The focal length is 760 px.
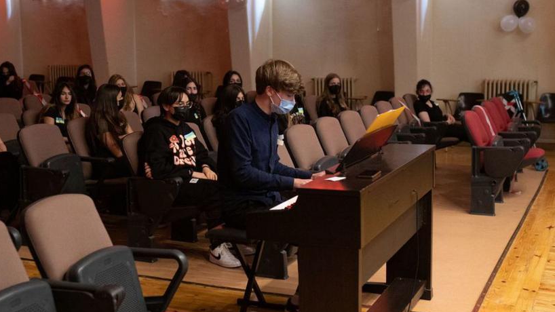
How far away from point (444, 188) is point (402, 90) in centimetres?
337

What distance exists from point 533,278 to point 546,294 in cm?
31

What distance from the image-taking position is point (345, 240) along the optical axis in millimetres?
3066

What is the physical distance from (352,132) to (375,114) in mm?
1080

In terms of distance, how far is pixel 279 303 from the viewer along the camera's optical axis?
4283mm

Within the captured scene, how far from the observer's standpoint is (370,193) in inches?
124

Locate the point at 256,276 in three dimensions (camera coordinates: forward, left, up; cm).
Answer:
(464, 13, -73)

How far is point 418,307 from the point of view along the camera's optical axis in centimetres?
426

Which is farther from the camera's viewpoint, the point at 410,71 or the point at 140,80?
the point at 140,80

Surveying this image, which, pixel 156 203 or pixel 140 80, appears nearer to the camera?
pixel 156 203

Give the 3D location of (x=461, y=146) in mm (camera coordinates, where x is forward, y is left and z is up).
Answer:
(10685, -2568, 129)

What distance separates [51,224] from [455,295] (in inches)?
97.7

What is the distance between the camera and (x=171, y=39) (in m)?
12.6

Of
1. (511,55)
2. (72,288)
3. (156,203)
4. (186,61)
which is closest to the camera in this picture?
(72,288)

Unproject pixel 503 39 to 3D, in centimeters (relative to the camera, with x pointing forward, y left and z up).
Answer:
(1061, -314, 162)

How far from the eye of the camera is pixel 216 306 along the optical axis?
4.28 meters

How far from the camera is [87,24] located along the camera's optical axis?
473 inches

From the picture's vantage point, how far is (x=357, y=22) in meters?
11.4

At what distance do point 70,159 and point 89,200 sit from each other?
2280mm

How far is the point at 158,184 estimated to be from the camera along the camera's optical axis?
4.94 meters

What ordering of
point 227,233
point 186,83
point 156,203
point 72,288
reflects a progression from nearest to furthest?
point 72,288 < point 227,233 < point 156,203 < point 186,83

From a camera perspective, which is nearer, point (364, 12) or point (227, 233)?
point (227, 233)

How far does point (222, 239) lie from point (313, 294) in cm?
84
